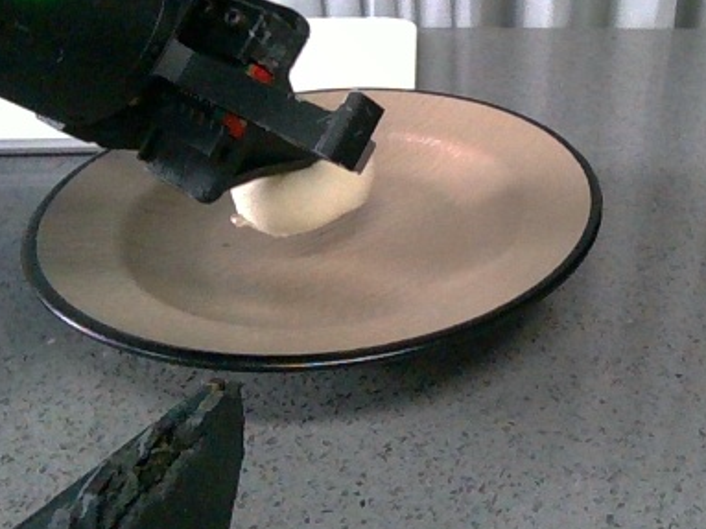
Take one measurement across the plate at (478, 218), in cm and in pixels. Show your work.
Real size ~ 20.6 cm
Opposite edges: (47, 302), (592, 174)
Size in pixels = sqrt((592 - 47)**2 + (302 - 174)**2) = 560 px
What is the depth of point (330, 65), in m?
0.592
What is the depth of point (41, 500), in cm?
22.4
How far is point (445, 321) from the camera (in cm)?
22.9
